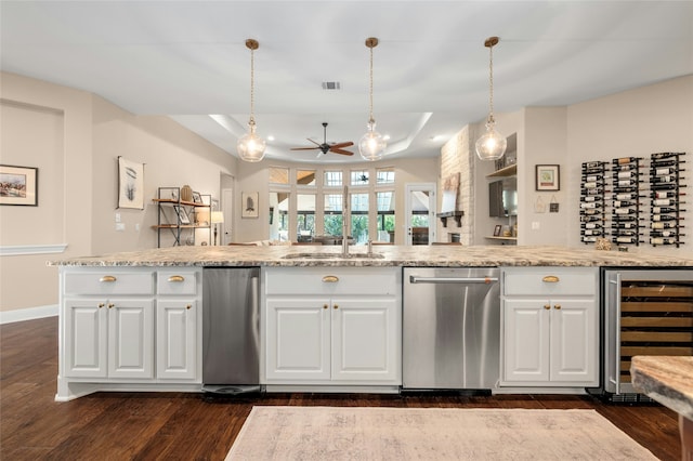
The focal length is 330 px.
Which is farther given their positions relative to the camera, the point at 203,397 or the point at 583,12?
the point at 583,12

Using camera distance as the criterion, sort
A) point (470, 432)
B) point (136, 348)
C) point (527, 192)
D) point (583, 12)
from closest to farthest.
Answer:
point (470, 432) < point (136, 348) < point (583, 12) < point (527, 192)

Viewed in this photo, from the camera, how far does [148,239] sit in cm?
565

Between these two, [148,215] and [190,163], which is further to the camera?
[190,163]

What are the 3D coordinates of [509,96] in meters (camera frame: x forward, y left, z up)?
(4.58, -2.24, 1.83)

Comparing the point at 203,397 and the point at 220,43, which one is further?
the point at 220,43

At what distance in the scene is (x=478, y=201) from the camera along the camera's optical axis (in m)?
5.91

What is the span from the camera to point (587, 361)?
2.17 metres

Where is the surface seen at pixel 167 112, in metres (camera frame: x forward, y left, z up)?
(5.16, 2.77, 1.84)

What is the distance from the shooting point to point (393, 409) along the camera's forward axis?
6.79 feet

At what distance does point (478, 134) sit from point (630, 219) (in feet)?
8.55

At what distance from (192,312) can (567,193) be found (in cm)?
515

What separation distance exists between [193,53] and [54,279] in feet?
11.1

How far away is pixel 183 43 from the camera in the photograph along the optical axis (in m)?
3.29

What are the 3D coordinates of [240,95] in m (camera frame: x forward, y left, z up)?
(4.59, 1.45, 1.85)

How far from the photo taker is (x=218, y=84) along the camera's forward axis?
13.9 ft

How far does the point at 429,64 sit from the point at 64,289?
3.87 meters

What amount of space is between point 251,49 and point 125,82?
1958 mm

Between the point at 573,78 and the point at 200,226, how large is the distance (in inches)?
247

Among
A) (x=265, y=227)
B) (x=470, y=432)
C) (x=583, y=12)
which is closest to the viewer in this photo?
(x=470, y=432)

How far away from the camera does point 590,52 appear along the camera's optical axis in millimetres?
3447

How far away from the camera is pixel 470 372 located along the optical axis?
7.16ft

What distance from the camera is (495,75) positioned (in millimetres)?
3945
